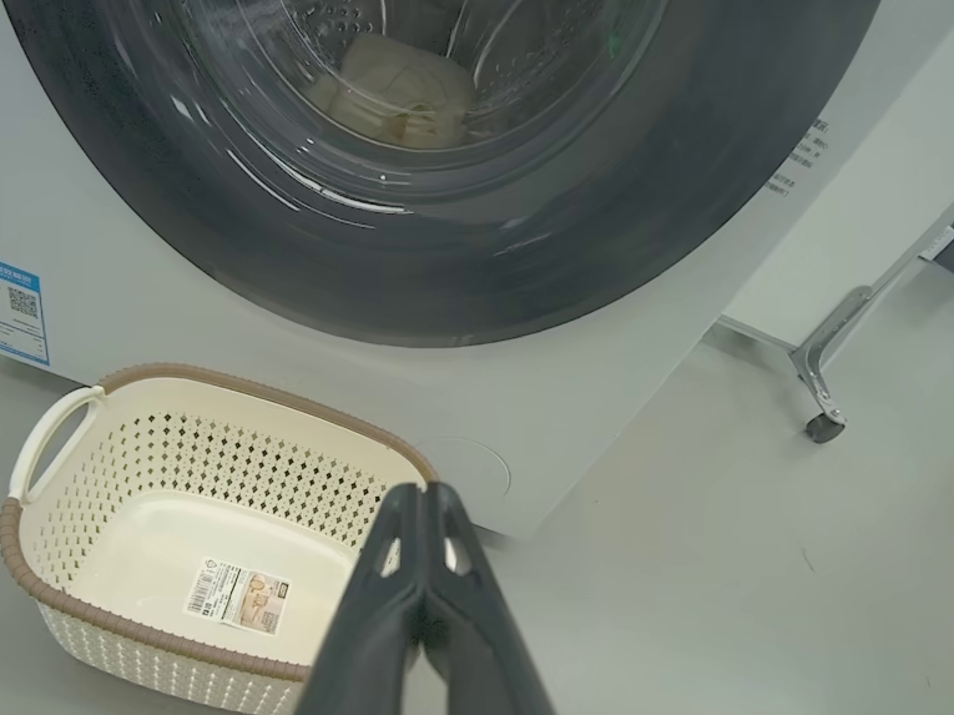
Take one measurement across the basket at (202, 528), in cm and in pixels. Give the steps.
True span ~ 23.9 cm
Endpoints: (142, 684), (259, 384)
Span in the image = sqrt((259 - 142)**2 + (684 - 384)**2) = 322 px
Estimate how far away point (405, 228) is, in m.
0.42
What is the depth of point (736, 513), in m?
0.87
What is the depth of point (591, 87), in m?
0.37
